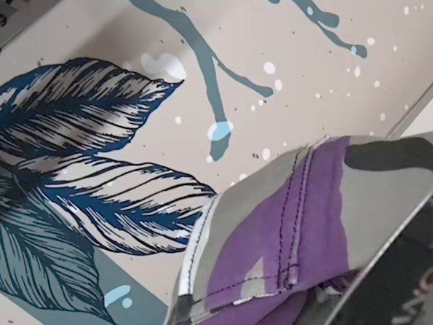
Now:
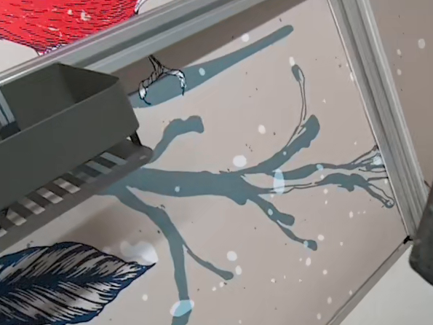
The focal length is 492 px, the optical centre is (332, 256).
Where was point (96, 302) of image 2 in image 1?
[125, 127]
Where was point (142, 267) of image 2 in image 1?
[169, 84]
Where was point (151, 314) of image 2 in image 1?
[187, 139]
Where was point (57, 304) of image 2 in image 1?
[84, 130]
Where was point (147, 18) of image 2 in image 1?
out of view
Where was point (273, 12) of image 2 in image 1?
out of view
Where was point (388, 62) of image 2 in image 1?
out of view
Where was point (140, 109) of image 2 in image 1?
out of view
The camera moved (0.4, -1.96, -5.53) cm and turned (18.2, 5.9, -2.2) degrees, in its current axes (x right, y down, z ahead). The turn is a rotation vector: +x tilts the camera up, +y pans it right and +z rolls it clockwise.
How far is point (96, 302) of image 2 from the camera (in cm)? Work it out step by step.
Same point in image 1: (125, 127)
Lens distortion: small, but non-square pixels can throw off triangulation
Estimated depth ≈ 52.4 cm
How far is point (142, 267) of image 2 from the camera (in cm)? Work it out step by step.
Same point in image 1: (169, 84)
Lens distortion: small, but non-square pixels can throw off triangulation
Estimated depth ≈ 55.5 cm
